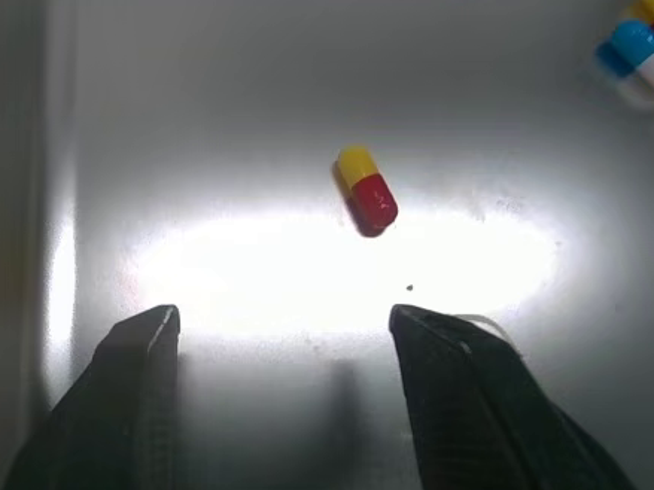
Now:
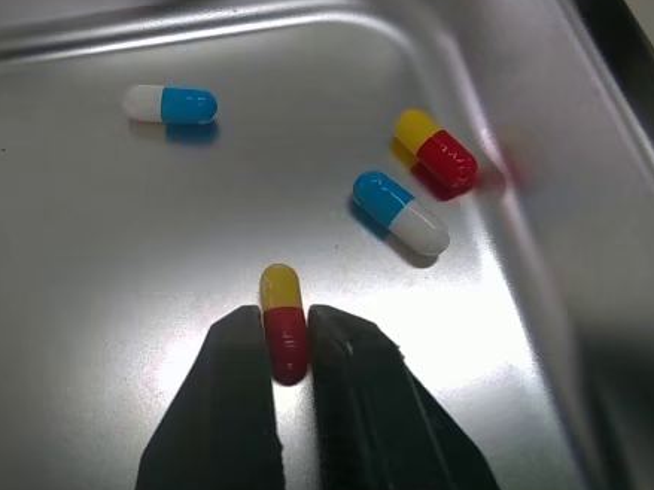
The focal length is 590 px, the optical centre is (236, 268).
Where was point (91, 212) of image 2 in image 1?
[399, 25]
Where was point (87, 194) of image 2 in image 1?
[394, 11]
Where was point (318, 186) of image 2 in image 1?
[577, 31]
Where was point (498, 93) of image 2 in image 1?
out of view
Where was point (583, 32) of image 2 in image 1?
out of view
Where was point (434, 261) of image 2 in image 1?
out of view
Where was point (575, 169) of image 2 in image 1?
out of view
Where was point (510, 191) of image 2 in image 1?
out of view
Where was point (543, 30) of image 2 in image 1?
out of view
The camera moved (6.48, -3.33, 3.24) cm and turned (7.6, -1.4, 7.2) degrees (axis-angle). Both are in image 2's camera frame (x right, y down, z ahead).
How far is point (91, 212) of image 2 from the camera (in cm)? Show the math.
In image 1: (399, 25)
Lens distortion: small
Without the rotation = (399, 25) rotated by (-7.6, 1.4, -7.2) degrees = (381, 93)
Disparity in x = 381 − 91 = 290 px
Pixels from centre = 381 − 236 = 145 px
Depth = (focal length × move right − pixels from centre × move ahead) / disparity = (590 × 6.48 − 145 × 3.24) / 290 = (3823.2 − 469.8) / 290 = 3353.4 / 290 = 11.6 cm
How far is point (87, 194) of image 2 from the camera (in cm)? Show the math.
In image 1: (394, 11)
Lens distortion: small
Without the rotation = (394, 11) rotated by (-7.6, 1.4, -7.2) degrees = (374, 81)
Disparity in x = 374 − 87 = 287 px
Pixels from centre = 374 − 236 = 138 px
Depth = (focal length × move right − pixels from centre × move ahead) / disparity = (590 × 6.48 − 138 × 3.24) / 287 = (3823.2 − 447.12) / 287 = 3376.08 / 287 = 11.8 cm
